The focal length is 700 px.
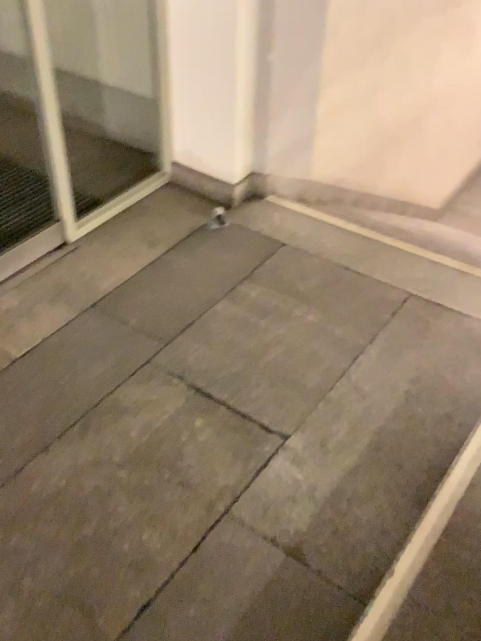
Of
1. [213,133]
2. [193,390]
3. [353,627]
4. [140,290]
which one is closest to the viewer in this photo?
[353,627]

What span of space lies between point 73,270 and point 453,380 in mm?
1469

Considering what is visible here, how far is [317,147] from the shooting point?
148 inches

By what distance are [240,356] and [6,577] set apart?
100cm

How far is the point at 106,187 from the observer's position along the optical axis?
10.8ft

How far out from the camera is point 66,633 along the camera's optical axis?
168cm

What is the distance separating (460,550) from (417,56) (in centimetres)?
356

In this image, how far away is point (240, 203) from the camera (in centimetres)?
319

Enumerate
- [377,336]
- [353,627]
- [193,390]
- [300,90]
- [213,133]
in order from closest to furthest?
[353,627], [193,390], [377,336], [213,133], [300,90]

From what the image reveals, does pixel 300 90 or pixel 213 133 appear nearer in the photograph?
pixel 213 133

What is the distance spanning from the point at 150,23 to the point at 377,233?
1.38 m

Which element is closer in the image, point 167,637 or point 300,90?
point 167,637

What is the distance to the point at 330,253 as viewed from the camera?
2.87m

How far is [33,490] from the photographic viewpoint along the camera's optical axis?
6.49 ft

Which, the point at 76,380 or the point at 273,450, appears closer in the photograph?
the point at 273,450

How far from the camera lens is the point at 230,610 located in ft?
5.67

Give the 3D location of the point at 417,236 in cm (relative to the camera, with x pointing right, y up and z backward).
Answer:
(86, 41, -345)

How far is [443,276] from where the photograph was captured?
2757 mm

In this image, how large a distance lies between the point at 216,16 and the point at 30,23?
3.00ft

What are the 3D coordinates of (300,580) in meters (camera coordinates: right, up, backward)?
(0.15, -0.64, -1.79)

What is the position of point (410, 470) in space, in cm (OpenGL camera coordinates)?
(48, -43, -205)

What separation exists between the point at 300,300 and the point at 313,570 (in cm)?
108

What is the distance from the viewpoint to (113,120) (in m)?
3.39
